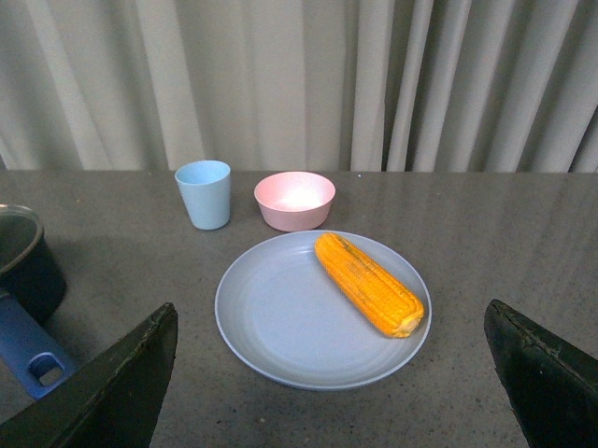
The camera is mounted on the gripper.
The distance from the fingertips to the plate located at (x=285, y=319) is 31 cm.
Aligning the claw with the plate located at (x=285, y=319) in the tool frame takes 2 cm left and 21 cm down.
